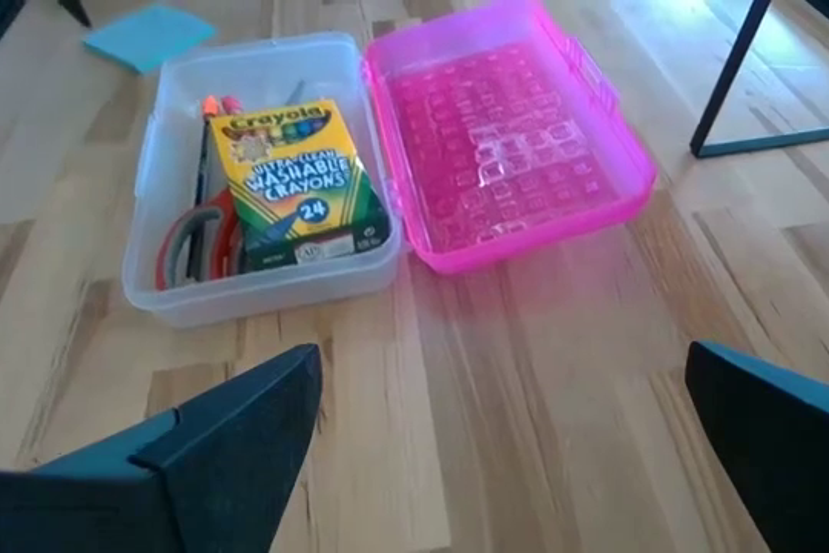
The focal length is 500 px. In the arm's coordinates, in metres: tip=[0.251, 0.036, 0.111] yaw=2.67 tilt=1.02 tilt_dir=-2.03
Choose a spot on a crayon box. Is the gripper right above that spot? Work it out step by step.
Crayon box: at (289, 178)
Going straight down, the gripper lands at: (495, 508)
Offset right in the picture ≈ -0.103 m
Offset up in the picture ≈ 0.149 m
Picture right, in the arm's axes = (cos(yaw), sin(yaw)) = (cos(2.67), sin(2.67)) = (-0.891, 0.454)
Picture up, in the arm's axes = (-sin(yaw), cos(yaw)) = (-0.454, -0.891)
Move = offset right × picture right + offset up × picture up = -0.103 × (-0.891, 0.454) + 0.149 × (-0.454, -0.891) = (0.024, -0.180) m
Target = tip + move = (0.251, 0.036) + (0.024, -0.180) = (0.275, -0.144) m
Distance to move = √(0.024² + (-0.180)²) = 0.182 m
Lined up (within 0.02 m)? 0.182 ≥ 0.02, so no
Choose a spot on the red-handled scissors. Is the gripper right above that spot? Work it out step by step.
Red-handled scissors: at (194, 246)
Going straight down, the gripper lands at: (495, 508)
Offset right in the picture ≈ -0.162 m
Offset up in the picture ≈ 0.131 m
Picture right, in the arm's axes = (cos(yaw), sin(yaw)) = (cos(2.67), sin(2.67)) = (-0.891, 0.454)
Picture up, in the arm's axes = (-sin(yaw), cos(yaw)) = (-0.454, -0.891)
Move = offset right × picture right + offset up × picture up = -0.162 × (-0.891, 0.454) + 0.131 × (-0.454, -0.891) = (0.085, -0.190) m
Target = tip + move = (0.251, 0.036) + (0.085, -0.190) = (0.336, -0.154) m
Distance to move = √(0.085² + (-0.190)²) = 0.208 m
Lined up (within 0.02 m)? 0.208 ≥ 0.02, so no
